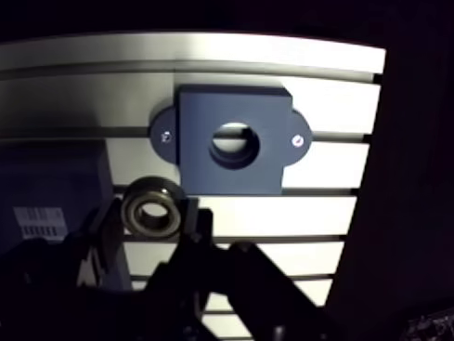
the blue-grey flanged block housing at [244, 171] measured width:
7.6 cm
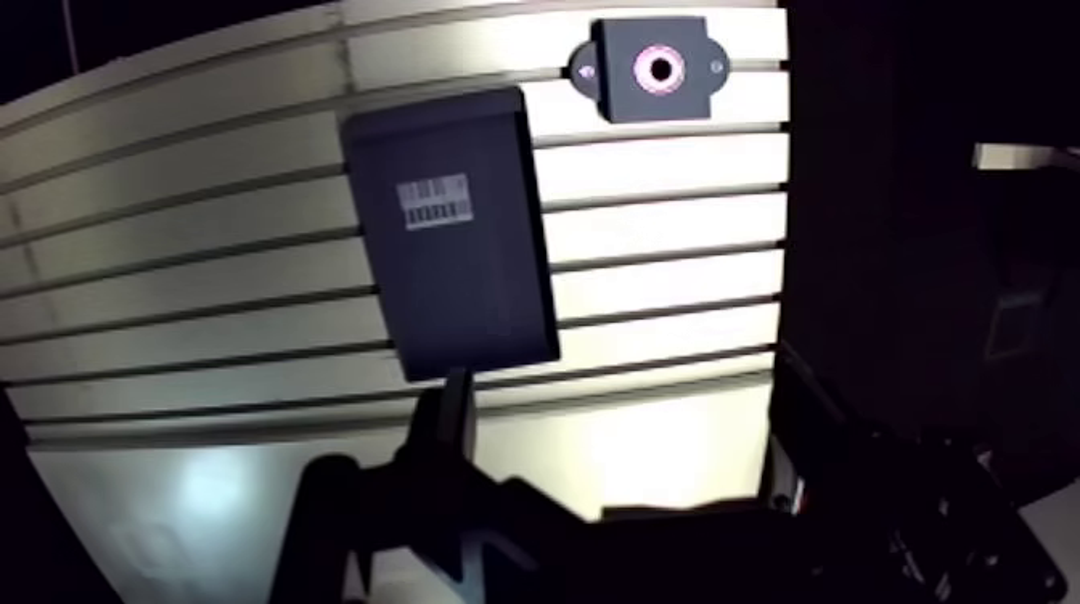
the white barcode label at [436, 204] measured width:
4.8 cm
